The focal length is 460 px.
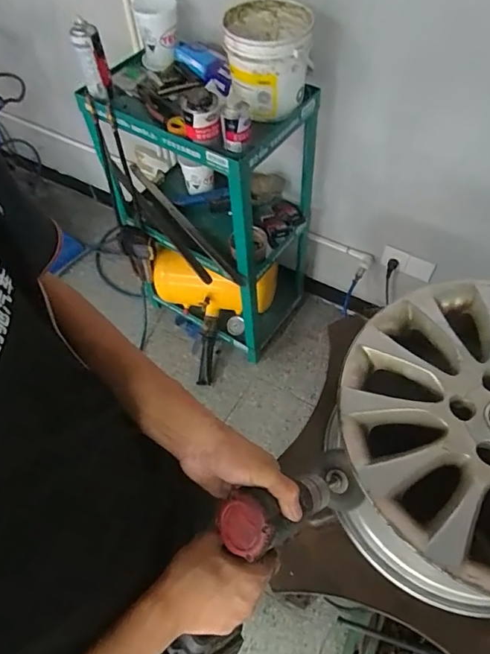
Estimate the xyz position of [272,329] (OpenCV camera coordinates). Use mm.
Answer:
(104, 14, 1750)

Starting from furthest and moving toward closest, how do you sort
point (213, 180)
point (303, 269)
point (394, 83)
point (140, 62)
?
point (303, 269) > point (213, 180) > point (140, 62) > point (394, 83)

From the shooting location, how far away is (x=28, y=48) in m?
1.823

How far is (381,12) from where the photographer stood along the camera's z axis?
1047 mm

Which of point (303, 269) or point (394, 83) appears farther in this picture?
point (303, 269)

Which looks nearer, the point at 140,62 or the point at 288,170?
the point at 140,62

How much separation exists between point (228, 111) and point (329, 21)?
374mm

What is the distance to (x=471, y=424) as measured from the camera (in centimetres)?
58.9

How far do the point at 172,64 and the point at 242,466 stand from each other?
126.5 centimetres

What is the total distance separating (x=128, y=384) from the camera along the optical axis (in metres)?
0.455

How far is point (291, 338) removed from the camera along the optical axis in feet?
5.900

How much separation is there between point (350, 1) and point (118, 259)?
1.365 meters

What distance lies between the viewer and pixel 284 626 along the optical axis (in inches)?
49.36

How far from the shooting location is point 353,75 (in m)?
1.269

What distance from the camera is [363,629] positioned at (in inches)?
33.27

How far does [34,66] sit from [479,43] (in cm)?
164.6

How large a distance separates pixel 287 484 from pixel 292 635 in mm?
1100

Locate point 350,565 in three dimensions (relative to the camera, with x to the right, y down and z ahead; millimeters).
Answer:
(164, 372, 692)

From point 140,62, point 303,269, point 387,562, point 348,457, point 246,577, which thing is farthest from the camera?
point 303,269

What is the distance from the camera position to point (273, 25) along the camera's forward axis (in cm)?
118.5

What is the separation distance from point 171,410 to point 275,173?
1.377 meters

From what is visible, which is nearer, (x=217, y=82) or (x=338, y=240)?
(x=217, y=82)

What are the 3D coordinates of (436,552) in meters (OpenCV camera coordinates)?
(0.215, 0.253, 0.496)
